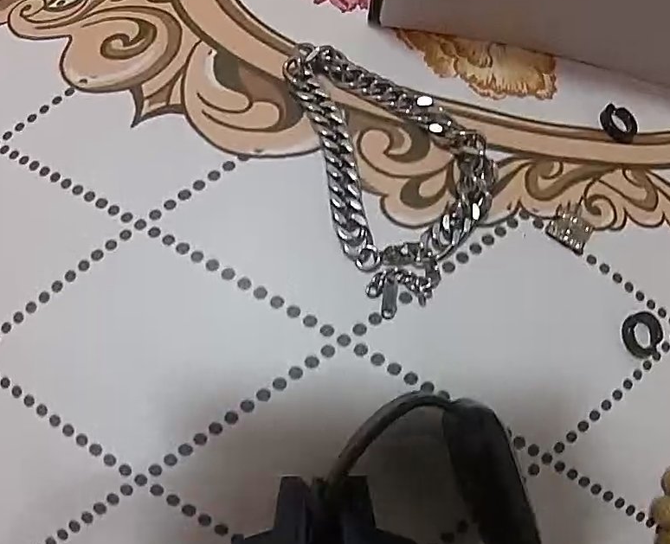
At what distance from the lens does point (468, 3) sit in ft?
0.471

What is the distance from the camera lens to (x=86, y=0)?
0.513ft

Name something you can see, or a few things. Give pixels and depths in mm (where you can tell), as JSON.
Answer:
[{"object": "thick silver chain", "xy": [384, 164]}, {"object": "black watch band", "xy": [488, 484]}, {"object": "white round table", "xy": [55, 372], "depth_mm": 124}]

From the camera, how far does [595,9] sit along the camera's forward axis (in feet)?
0.441

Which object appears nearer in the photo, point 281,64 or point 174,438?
point 174,438

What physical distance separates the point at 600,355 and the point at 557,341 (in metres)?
0.014

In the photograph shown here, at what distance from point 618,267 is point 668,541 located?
3.27 inches

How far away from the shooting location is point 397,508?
0.120 m

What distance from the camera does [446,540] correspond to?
0.119m

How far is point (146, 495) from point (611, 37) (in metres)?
0.192

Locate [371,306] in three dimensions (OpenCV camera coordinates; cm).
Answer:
(0.9, 0.9, 13.3)

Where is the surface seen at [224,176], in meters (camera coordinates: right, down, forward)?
(-0.029, -0.026, 0.140)

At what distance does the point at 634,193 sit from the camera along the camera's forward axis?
5.82 inches

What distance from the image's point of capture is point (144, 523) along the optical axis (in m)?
0.115

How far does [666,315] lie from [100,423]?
16.3 centimetres

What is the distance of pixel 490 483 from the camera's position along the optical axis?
0.112 m

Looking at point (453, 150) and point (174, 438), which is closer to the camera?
point (174, 438)
